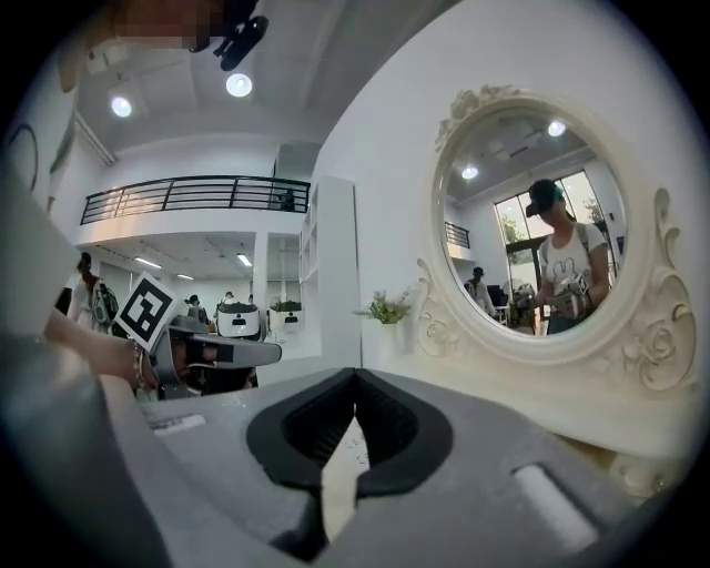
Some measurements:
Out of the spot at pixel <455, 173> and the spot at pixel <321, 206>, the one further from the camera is the spot at pixel <321, 206>.
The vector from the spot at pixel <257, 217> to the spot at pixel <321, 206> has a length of 246.7 centimetres.
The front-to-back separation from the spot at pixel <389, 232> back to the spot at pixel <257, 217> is 200.6 centimetres.
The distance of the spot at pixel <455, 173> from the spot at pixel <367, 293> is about 68.7 centimetres.
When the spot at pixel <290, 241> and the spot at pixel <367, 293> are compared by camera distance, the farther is the spot at pixel <290, 241>.
